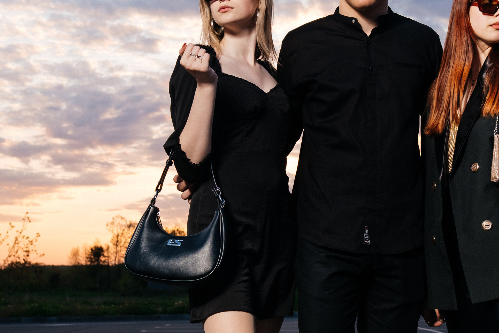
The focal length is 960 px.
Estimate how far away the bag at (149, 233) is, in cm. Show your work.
Edge pixels: (211, 170), (171, 283)
Actual size ≈ 29.2 cm
Size in the image = sqrt((211 - 171)^2 + (283 - 170)^2) = 120 px
Depth = focal length * actual size / size in the image = 960 * 29.2 / 120 = 233.6 cm
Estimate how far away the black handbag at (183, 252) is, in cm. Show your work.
Edge pixels: (212, 170), (167, 282)
Actual size ≈ 29.4 cm
Size in the image = sqrt((212 - 167)^2 + (282 - 170)^2) = 121 px
Depth = focal length * actual size / size in the image = 960 * 29.4 / 121 = 233.3 cm
